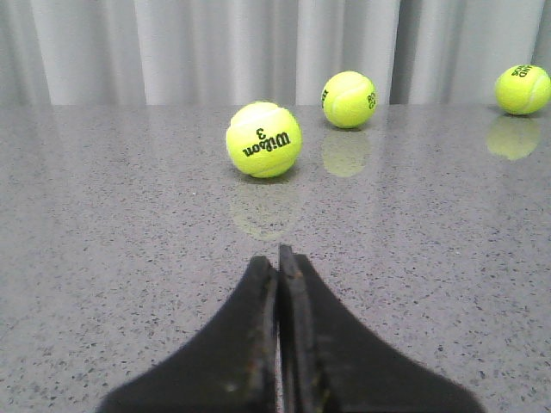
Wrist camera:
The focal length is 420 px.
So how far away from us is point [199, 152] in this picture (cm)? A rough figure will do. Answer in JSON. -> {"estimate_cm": 45}
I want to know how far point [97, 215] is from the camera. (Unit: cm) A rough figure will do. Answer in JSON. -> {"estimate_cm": 33}
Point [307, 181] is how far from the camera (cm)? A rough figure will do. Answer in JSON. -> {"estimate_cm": 38}
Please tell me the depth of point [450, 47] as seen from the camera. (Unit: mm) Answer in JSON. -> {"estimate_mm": 630}
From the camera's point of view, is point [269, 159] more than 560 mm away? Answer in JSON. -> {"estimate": false}
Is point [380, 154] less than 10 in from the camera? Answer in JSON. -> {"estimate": false}
